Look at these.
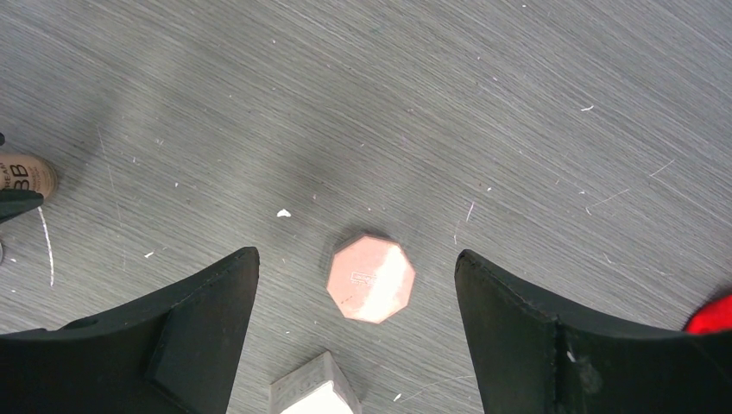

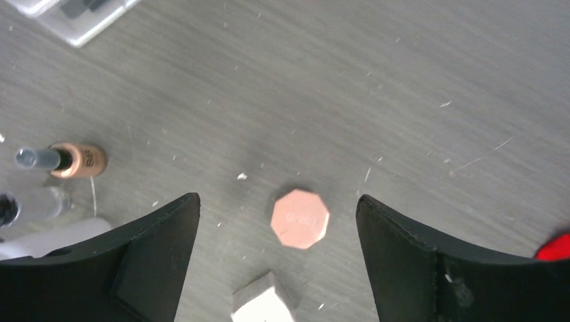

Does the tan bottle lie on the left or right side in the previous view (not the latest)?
left
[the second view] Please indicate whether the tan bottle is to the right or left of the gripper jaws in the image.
left
